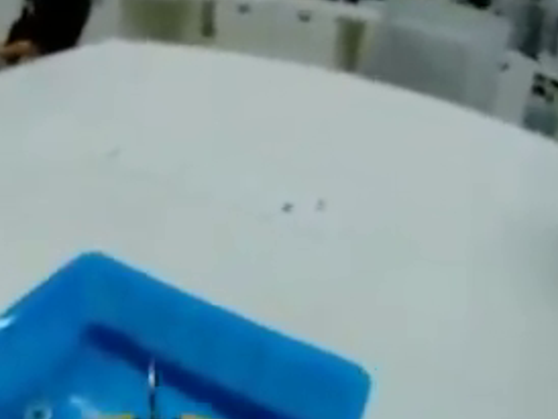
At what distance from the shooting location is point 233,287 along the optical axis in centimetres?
29.9

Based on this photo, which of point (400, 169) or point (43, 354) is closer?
point (43, 354)

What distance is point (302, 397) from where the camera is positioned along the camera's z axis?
200mm

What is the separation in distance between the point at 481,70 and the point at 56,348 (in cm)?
126.9

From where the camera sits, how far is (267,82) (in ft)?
2.459

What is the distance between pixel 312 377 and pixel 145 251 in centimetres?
17.7

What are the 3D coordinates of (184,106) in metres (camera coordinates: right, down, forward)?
(-0.132, -0.148, 0.595)

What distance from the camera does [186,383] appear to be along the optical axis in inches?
8.63

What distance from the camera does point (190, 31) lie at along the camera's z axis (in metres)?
3.322

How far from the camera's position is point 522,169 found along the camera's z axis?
0.585m

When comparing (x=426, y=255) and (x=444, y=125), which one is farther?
(x=444, y=125)

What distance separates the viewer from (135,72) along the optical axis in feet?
2.410

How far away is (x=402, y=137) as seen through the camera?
0.604 metres

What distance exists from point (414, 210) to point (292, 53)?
6.929 feet

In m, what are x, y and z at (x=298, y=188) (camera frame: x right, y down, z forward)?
(0.020, -0.021, 0.434)

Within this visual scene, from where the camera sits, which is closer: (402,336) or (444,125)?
(402,336)

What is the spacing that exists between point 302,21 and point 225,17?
19.15 inches

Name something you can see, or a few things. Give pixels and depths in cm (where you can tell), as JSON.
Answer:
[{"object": "tweezers", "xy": [153, 391]}, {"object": "washer", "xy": [35, 413], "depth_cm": 18.2}]
